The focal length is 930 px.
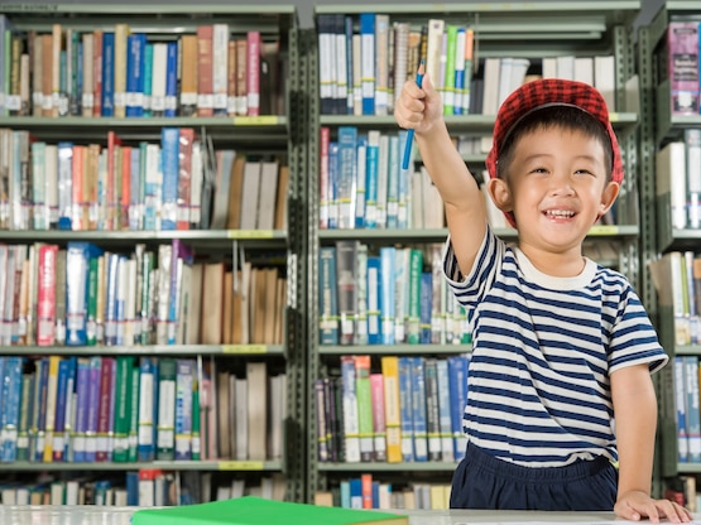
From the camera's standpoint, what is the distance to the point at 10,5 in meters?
3.36

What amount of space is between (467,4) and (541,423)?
236 cm

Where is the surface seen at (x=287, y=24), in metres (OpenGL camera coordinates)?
(-0.23, 0.88, -3.45)

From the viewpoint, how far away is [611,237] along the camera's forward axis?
3407 millimetres

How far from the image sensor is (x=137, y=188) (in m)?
3.33

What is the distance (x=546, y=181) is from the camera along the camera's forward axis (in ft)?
4.29

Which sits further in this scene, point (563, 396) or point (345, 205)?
point (345, 205)

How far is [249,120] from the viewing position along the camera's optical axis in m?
3.27

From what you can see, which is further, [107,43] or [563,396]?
[107,43]

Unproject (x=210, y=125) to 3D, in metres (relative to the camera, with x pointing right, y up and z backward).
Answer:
(-0.50, 0.49, -3.34)

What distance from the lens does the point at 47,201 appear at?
332cm

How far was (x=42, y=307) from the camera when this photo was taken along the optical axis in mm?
3283

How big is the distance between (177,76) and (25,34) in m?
0.65

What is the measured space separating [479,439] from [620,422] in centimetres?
20

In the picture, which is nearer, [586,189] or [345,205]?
[586,189]

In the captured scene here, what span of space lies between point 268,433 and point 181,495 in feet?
1.22

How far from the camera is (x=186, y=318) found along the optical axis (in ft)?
10.8

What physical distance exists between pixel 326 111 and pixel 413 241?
1.88ft

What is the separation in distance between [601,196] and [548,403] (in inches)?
12.8

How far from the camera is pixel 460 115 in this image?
3.25 meters

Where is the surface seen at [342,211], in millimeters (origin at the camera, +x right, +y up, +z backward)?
(-27, 181, -3282)
